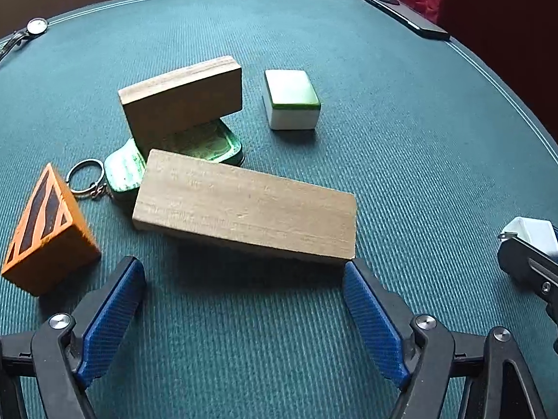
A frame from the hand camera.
Suppose the picture is reflected across a vertical line. Would the orange wedge then sit to the left or right of the smaller wooden block at 182,103?
=> Right
Would a rightward swipe starting at the green-topped white tile at 292,98, as seen by the camera, head toward the smaller wooden block at 182,103?
=> No
If you scanned the image starting at its right edge, which would you reach last, the green-topped white tile at 292,98 or the orange wedge?
=> The orange wedge
Of the statements the green-topped white tile at 292,98 is nearer or the long wooden block at 245,212 is nearer, regarding closeness to the lens, which one is an error?
=> The green-topped white tile is nearer
Suppose the green tin at 125,172 gets nudged to the right in the picture; would it end up more centred?
=> Yes
If the two were slid sideways, each keeping its distance from the camera, until they overlapped in the picture, which of the long wooden block at 245,212 or the green-topped white tile at 292,98 would be partly hidden?
=> The green-topped white tile
